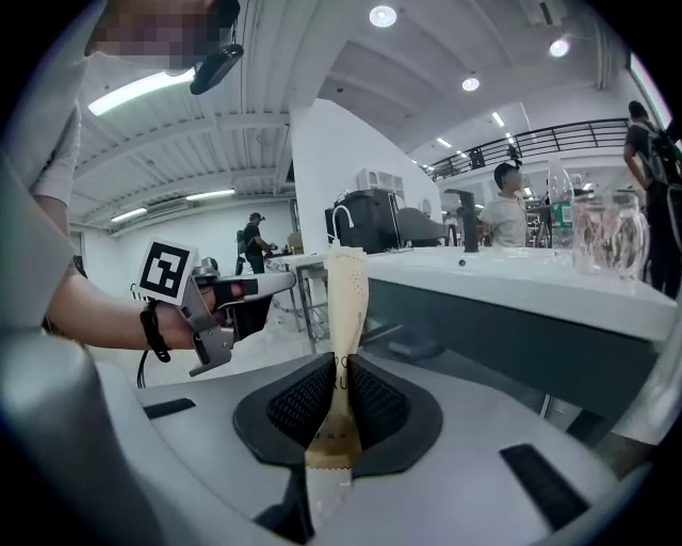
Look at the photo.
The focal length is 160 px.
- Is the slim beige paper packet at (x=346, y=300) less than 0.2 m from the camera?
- Yes
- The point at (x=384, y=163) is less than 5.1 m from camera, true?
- Yes
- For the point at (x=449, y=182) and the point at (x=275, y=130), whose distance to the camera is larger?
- The point at (x=449, y=182) is deeper.
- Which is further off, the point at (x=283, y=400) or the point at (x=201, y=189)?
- That would be the point at (x=201, y=189).
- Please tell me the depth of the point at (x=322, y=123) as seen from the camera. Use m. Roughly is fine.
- Approximately 2.1 m.
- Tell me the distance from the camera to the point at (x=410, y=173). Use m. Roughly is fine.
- Roughly 3.1 m from the viewpoint.
